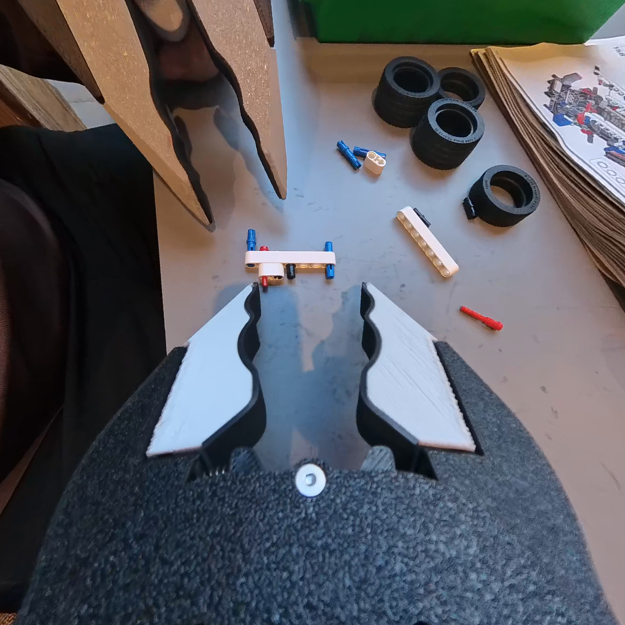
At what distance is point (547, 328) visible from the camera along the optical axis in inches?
6.67

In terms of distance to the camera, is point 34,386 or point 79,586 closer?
point 79,586

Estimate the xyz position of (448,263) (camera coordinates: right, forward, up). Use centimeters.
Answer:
(8.7, 16.7, 3.1)

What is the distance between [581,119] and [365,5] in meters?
0.189

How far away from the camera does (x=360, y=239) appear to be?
6.88 inches

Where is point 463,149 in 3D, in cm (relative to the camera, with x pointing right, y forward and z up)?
(10.5, 18.2, 11.3)

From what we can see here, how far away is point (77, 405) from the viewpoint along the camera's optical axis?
20.1 cm

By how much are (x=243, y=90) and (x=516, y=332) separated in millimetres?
205

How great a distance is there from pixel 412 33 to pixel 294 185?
0.186 m

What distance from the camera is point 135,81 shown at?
0.115 m

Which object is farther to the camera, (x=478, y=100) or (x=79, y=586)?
(x=478, y=100)

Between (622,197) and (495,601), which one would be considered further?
(622,197)

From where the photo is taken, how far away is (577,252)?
0.188m

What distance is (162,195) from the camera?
0.170 metres

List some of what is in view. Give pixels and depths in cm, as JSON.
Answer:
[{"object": "red pin", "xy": [480, 318], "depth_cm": 16.3}, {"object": "loose white beam", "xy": [426, 242], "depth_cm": 17.1}, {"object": "green box", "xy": [456, 20], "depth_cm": 22.0}, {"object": "open instruction booklet", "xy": [575, 101], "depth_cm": 21.0}]

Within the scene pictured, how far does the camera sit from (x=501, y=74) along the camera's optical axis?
0.704 ft

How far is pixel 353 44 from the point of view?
0.226 m

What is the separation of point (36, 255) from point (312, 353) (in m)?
0.231
